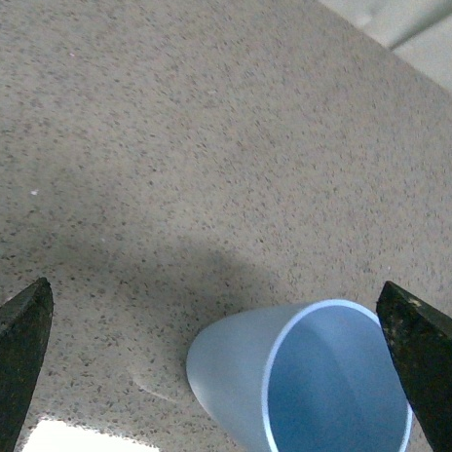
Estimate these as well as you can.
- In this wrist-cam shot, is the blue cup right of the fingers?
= yes
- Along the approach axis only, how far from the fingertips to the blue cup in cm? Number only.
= 6.2
